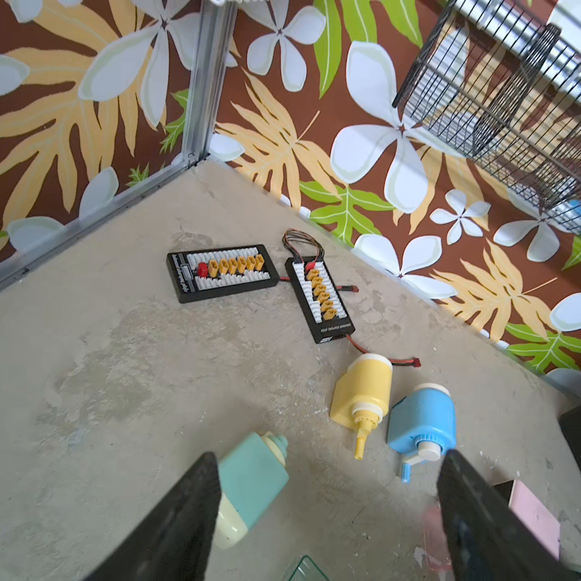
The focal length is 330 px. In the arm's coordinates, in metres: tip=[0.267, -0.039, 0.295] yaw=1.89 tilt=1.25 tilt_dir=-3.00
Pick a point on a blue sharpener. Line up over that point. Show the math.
Blue sharpener: pixel (423, 422)
Spot straight below the gripper: (185, 557)
Gap right in the picture ~ 0.223 m
Gap up in the picture ~ 0.120 m
Picture right, in the arm's axes = (cos(yaw), sin(yaw)) = (cos(1.89), sin(1.89)) = (-0.314, 0.949)
Picture up, in the arm's axes = (-sin(yaw), cos(yaw)) = (-0.949, -0.314)
Move = gap right * picture right + gap up * picture up = 0.223 * (-0.314, 0.949) + 0.120 * (-0.949, -0.314) = (-0.184, 0.174) m
New position = tip + move = (0.267, -0.039) + (-0.184, 0.174) = (0.083, 0.135) m
Distance to move = sqrt((-0.184)**2 + 0.174**2) = 0.253 m
Lined up already (within 0.02 m)? 0.253 >= 0.02, so no
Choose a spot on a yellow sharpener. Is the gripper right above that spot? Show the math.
Yellow sharpener: pixel (363, 397)
Spot straight below the gripper: (185, 557)
Gap right in the picture ~ 0.142 m
Gap up in the picture ~ 0.133 m
Picture right, in the arm's axes = (cos(yaw), sin(yaw)) = (cos(1.89), sin(1.89)) = (-0.314, 0.949)
Picture up, in the arm's axes = (-sin(yaw), cos(yaw)) = (-0.949, -0.314)
Move = gap right * picture right + gap up * picture up = 0.142 * (-0.314, 0.949) + 0.133 * (-0.949, -0.314) = (-0.171, 0.093) m
New position = tip + move = (0.267, -0.039) + (-0.171, 0.093) = (0.096, 0.054) m
Distance to move = sqrt((-0.171)**2 + 0.093**2) = 0.195 m
Lined up (within 0.02 m)? 0.195 >= 0.02, so no
